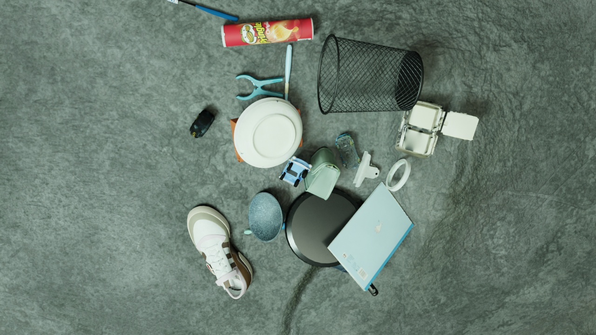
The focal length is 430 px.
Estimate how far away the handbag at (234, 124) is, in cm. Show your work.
Opposite edges: (230, 126), (301, 113)
True size parallel to the image plane ≈ 18.5 cm
Size in pixels = sqrt((301 - 230)^2 + (126 - 113)^2) = 72 px
Distance from the camera = focal length * true size / size in pixels = 430 * 18.5 / 72 = 110.5 cm
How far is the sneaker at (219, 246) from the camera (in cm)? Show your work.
Opposite edges: (197, 206), (243, 295)
True size parallel to the image plane ≈ 28.0 cm
Size in pixels = sqrt((243 - 197)^2 + (295 - 206)^2) = 100 px
Distance from the camera = focal length * true size / size in pixels = 430 * 28.0 / 100 = 120.4 cm
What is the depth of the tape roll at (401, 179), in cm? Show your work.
Opposite edges: (406, 160), (390, 190)
True size parallel to the image plane ≈ 9.5 cm
Size in pixels = sqrt((406 - 390)^2 + (190 - 160)^2) = 34 px
Distance from the camera = focal length * true size / size in pixels = 430 * 9.5 / 34 = 120.1 cm
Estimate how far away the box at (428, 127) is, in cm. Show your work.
Opposite edges: (402, 116), (473, 138)
True size parallel to the image plane ≈ 19.2 cm
Size in pixels = sqrt((473 - 402)^2 + (138 - 116)^2) = 74 px
Distance from the camera = focal length * true size / size in pixels = 430 * 19.2 / 74 = 111.6 cm
